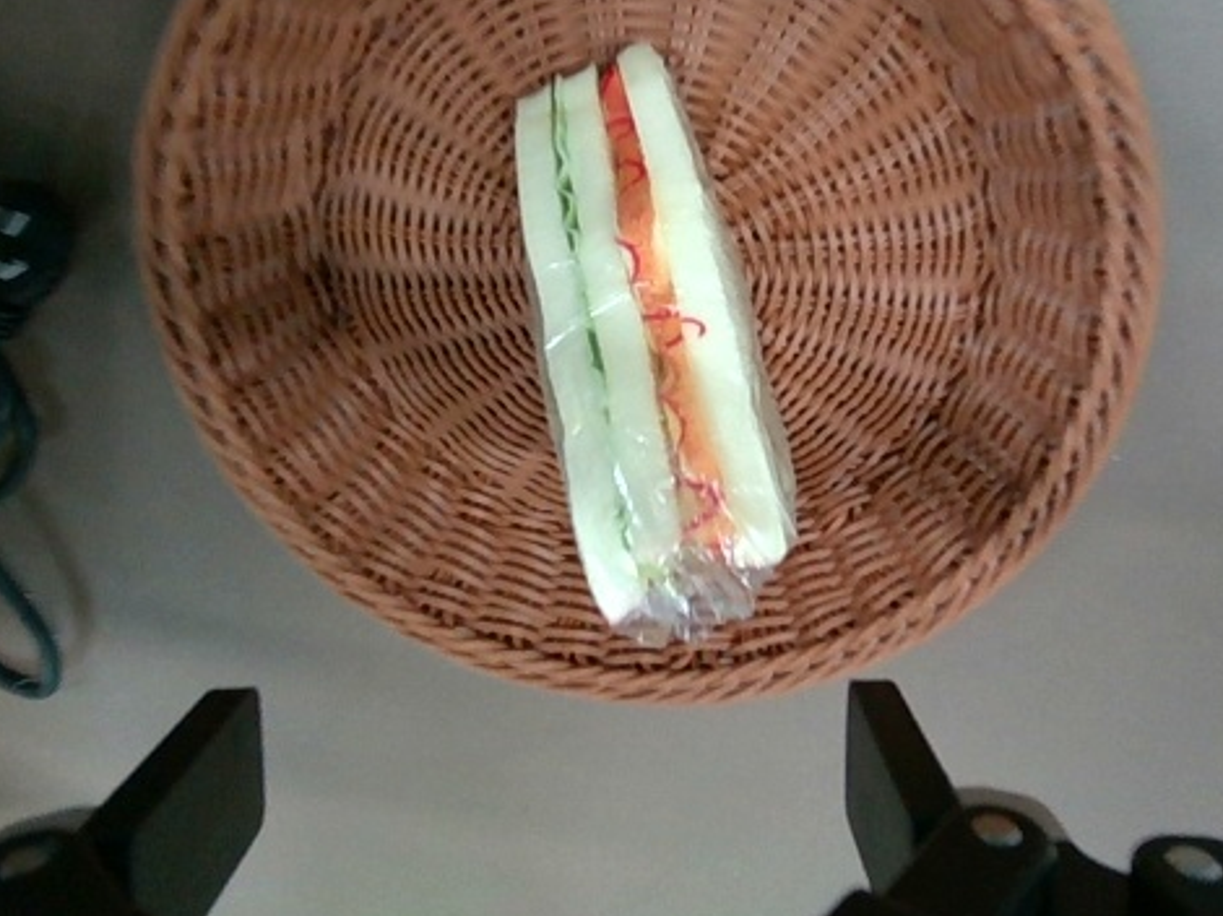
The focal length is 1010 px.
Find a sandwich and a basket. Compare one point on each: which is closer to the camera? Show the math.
Sandwich: pixel (641, 355), depth: about 25.2 cm
Basket: pixel (329, 74), depth: about 30.8 cm
Comparison: 25.2 < 30.8
Closer to the camera: sandwich
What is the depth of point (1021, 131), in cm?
29.1
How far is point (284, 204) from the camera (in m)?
0.320
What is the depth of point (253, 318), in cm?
31.9
